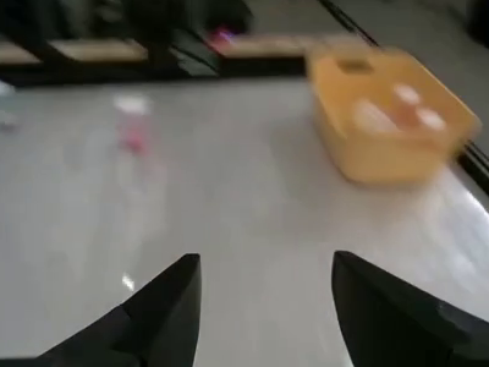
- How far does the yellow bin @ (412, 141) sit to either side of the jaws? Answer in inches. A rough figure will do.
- Right 7 inches.
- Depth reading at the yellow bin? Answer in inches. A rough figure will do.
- About 16 inches.
